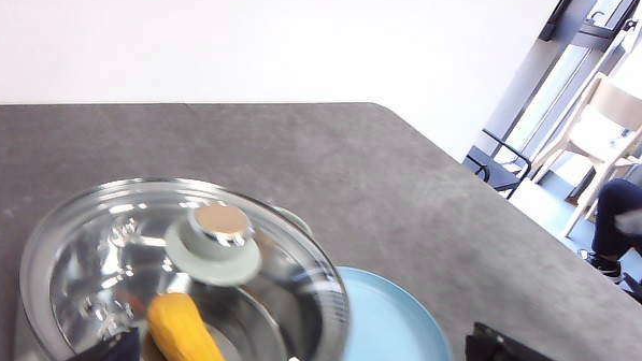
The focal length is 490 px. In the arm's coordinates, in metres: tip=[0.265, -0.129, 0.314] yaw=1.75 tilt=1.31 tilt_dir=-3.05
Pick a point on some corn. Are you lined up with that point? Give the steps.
Corn: at (194, 350)
Spot straight below the gripper: below the image
Offset right in the image: about -0.023 m
Offset up in the image: about 0.164 m
Image right, in the arm's axes = (cos(yaw), sin(yaw)) = (cos(1.75), sin(1.75)) = (-0.178, 0.984)
Image up, in the arm's axes = (-sin(yaw), cos(yaw)) = (-0.984, -0.178)
Move = offset right * image right + offset up * image up = -0.023 * (-0.178, 0.984) + 0.164 * (-0.984, -0.178) = (-0.157, -0.052) m
Goal = tip + move = (0.265, -0.129) + (-0.157, -0.052) = (0.108, -0.181) m
Distance to move = sqrt((-0.157)^2 + (-0.052)^2) = 0.165 m
Lined up (within 0.02 m)? 0.165 >= 0.02, so no
